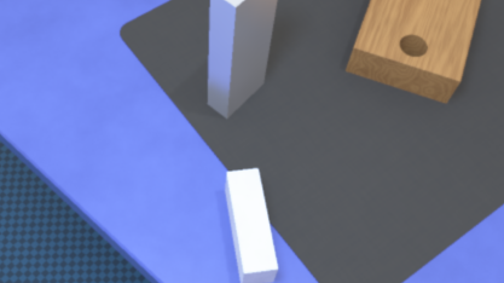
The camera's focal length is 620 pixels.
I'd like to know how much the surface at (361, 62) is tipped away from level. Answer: 90°.
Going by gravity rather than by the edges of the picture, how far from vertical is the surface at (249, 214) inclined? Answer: 90°.
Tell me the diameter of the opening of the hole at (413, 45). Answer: 2.3 centimeters.
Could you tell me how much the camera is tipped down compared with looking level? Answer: 60°.
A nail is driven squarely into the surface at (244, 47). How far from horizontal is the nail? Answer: 0°.
